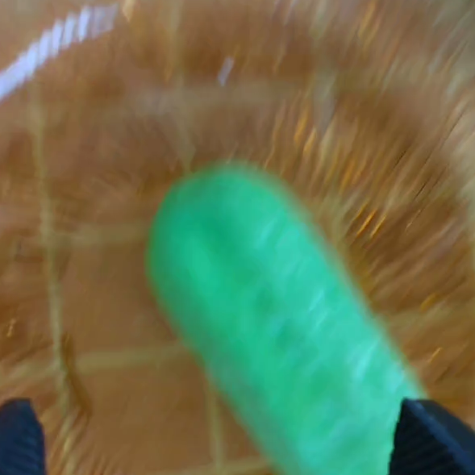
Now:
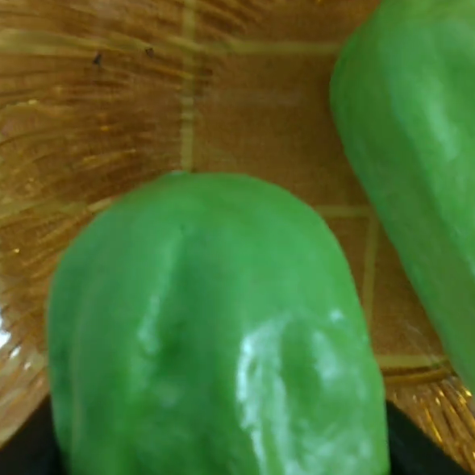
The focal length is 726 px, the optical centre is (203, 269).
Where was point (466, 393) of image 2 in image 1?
hidden
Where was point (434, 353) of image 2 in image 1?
hidden
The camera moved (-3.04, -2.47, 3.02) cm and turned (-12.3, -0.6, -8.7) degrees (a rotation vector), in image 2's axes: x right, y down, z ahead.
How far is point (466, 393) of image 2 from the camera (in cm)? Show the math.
Match in image 1: hidden, so can't triangulate
Depth ≈ 18.7 cm
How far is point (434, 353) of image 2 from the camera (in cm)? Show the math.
Match in image 1: hidden, so can't triangulate
Depth ≈ 18.4 cm
